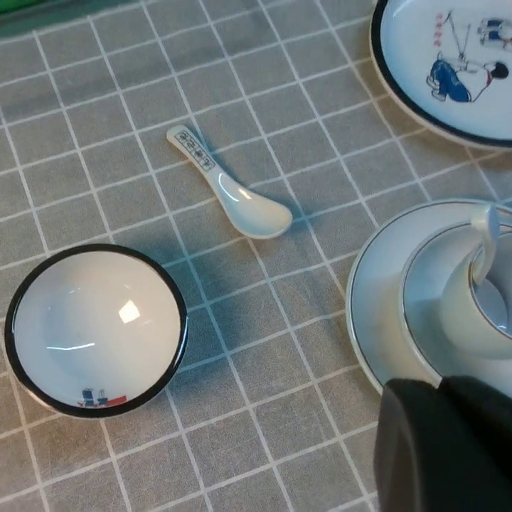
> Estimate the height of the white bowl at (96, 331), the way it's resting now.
It's 5.2 cm tall.
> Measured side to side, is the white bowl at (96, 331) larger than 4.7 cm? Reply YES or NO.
YES
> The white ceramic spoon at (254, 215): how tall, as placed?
I'd say 1.9 cm.
